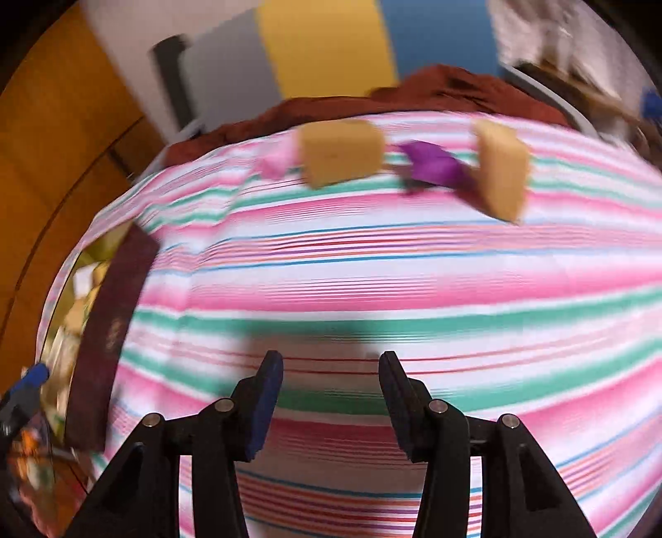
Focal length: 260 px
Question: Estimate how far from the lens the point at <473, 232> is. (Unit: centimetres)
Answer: 16

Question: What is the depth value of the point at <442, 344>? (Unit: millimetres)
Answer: 133

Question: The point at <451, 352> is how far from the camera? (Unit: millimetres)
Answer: 129

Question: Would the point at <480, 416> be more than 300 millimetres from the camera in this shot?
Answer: no

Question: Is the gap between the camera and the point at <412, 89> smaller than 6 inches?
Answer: no

